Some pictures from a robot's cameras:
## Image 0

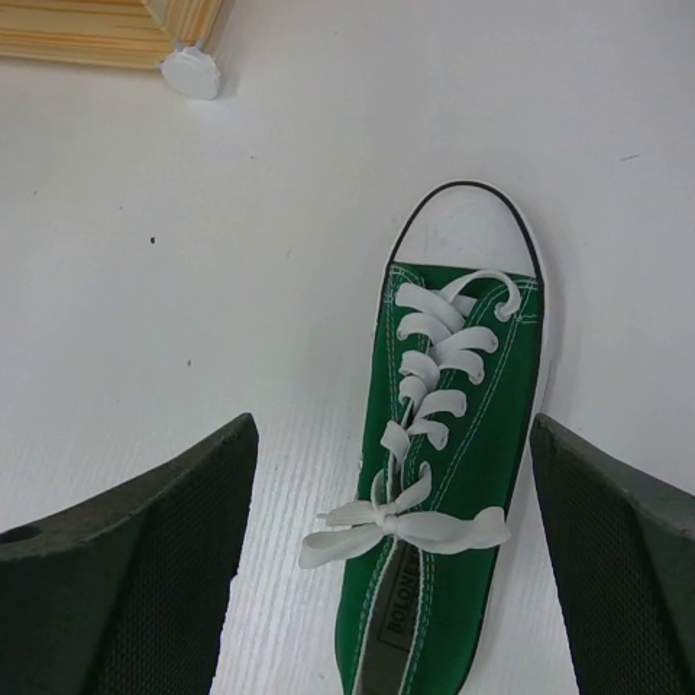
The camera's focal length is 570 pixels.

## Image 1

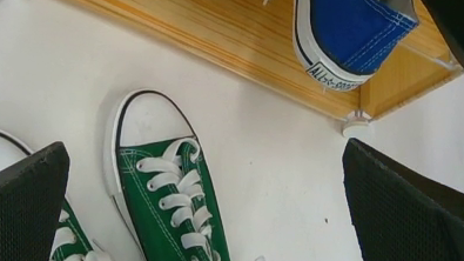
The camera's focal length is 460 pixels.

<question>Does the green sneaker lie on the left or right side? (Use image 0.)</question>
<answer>right</answer>
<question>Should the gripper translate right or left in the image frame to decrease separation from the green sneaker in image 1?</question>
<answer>left</answer>
